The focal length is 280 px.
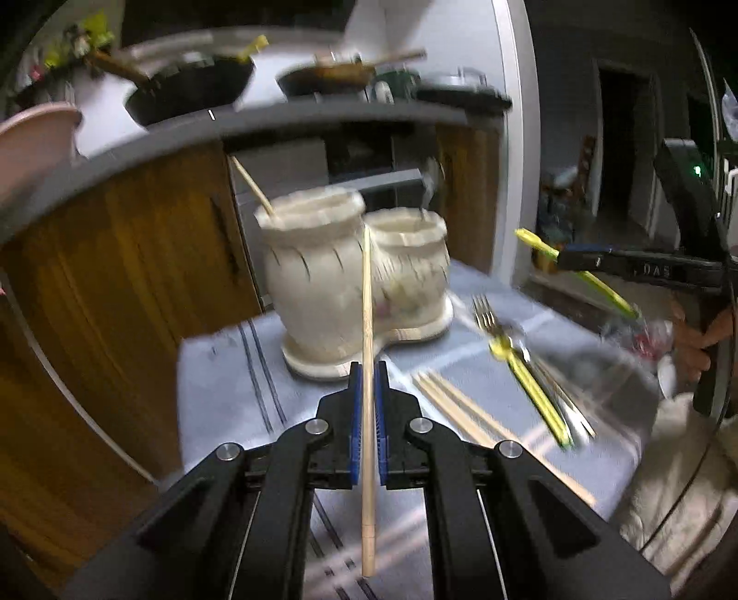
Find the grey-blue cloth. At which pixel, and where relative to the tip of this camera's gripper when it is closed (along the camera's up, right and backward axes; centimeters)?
(222, 383), offset (-4.9, -14.9, -12.9)

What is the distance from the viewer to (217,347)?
311mm

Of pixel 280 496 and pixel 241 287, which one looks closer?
pixel 280 496

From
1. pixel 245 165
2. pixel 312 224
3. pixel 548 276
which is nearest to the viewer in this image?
pixel 312 224

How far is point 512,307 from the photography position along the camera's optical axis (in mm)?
330

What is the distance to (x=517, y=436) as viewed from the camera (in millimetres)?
186

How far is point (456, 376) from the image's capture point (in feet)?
0.82

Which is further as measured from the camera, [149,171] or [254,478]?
[149,171]

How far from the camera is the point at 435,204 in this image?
2.630 feet

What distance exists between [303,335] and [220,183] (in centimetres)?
34.7

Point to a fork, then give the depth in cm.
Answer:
(489, 314), 31.9 cm

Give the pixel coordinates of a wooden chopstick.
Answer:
[367, 351]

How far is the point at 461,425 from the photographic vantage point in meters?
0.20

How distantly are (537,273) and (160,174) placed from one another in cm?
169.4

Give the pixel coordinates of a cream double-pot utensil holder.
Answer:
[355,282]

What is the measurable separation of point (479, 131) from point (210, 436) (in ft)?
3.62

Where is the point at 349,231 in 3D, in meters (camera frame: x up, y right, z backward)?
(0.051, -0.012, -0.199)

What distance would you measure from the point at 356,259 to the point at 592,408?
0.831 ft

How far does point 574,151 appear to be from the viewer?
7.566ft

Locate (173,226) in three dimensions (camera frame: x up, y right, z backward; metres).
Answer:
(0.125, -0.315, -0.376)

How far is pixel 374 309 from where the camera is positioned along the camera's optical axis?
0.24m
